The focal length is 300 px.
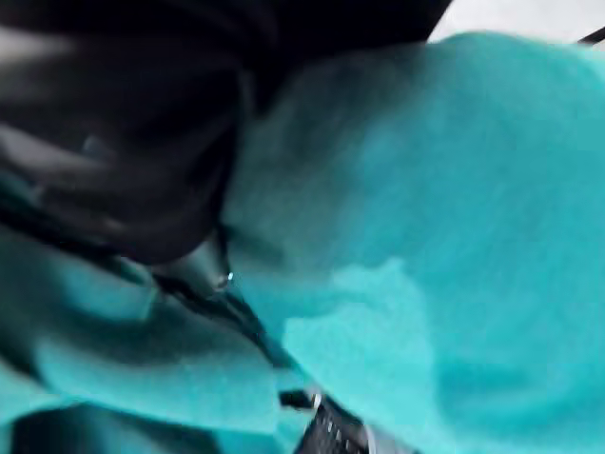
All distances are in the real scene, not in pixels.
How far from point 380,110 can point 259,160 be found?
0.03m

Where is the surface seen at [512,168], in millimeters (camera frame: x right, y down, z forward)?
(42, -12, 62)

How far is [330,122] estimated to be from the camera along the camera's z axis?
0.217 feet

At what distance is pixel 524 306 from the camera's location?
6.1 centimetres

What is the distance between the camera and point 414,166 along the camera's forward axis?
6.4cm

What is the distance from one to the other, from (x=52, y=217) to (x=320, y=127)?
62mm

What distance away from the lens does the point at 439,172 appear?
64 mm

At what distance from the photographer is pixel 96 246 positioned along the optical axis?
71 millimetres

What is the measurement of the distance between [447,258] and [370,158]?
0.03 metres

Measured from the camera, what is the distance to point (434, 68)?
0.06 meters

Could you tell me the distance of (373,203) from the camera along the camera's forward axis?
6.4 centimetres

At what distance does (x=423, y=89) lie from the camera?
63 millimetres

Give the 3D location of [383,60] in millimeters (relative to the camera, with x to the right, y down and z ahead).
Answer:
(17, -35, 65)

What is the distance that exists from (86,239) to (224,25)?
0.06 meters

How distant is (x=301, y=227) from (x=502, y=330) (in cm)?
4.8

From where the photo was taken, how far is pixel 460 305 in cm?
6.4

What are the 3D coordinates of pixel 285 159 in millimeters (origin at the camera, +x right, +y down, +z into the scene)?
(-4, -15, 69)

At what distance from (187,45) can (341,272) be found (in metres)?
0.05
